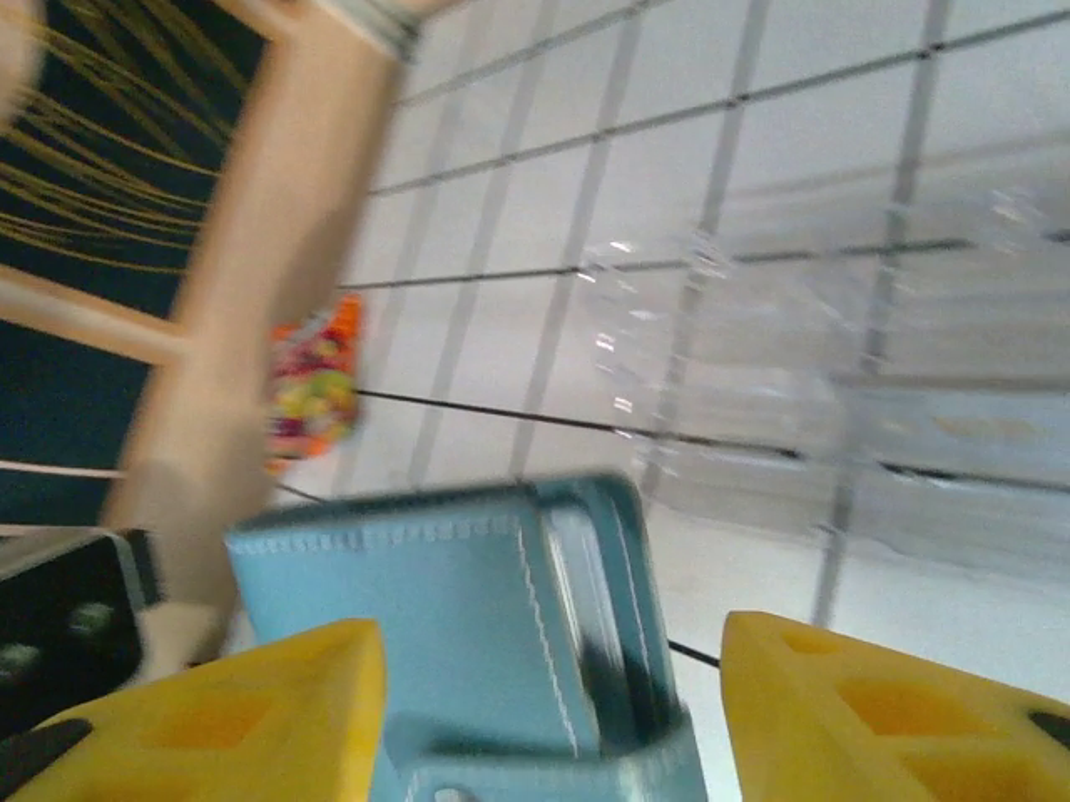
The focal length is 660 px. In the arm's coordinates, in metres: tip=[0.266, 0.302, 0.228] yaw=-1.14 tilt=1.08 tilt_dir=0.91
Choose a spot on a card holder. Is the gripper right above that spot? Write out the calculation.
Card holder: pixel (510, 597)
Going straight down, the gripper lands at: (579, 654)
Error right in the picture ≈ -0.004 m
Error up in the picture ≈ 0.007 m
Picture right, in the arm's axes = (cos(yaw), sin(yaw)) = (cos(-1.14), sin(-1.14)) = (0.418, -0.909)
Picture up, in the arm's axes = (-sin(yaw), cos(yaw)) = (0.909, 0.418)
Move = error right * picture right + error up * picture up = -0.004 * (0.418, -0.909) + 0.007 * (0.909, 0.418) = (0.005, 0.007) m
Target = tip + move = (0.266, 0.302) + (0.005, 0.007) = (0.271, 0.309) m
Length of the move = sqrt(0.005^2 + 0.007^2) = 0.009 m
Lined up (within 0.02 m)? 0.009 < 0.02, so yes
